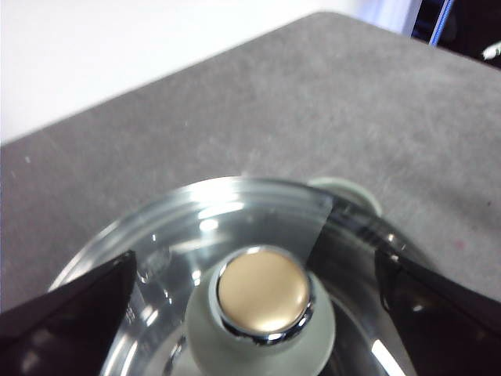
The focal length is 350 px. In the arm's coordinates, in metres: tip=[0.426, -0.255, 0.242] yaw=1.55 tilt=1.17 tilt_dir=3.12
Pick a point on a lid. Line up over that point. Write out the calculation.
Lid: pixel (182, 234)
Going straight down, the gripper lands at: (256, 303)
Error right in the image ≈ -0.055 m
Error up in the image ≈ 0.089 m
Image right, in the arm's axes = (cos(yaw), sin(yaw)) = (cos(1.55), sin(1.55)) = (0.021, 1.000)
Image up, in the arm's axes = (-sin(yaw), cos(yaw)) = (-1.000, 0.021)
Move = error right · image right + error up · image up = -0.055 · (0.021, 1.000) + 0.089 · (-1.000, 0.021) = (-0.090, -0.053) m
Target = tip + move = (0.426, -0.255) + (-0.090, -0.053) = (0.336, -0.308) m
Length of the move = √((-0.090)² + (-0.053)²) = 0.104 m
Lined up to begin with (within 0.02 m)? 0.104 ≥ 0.02, so no
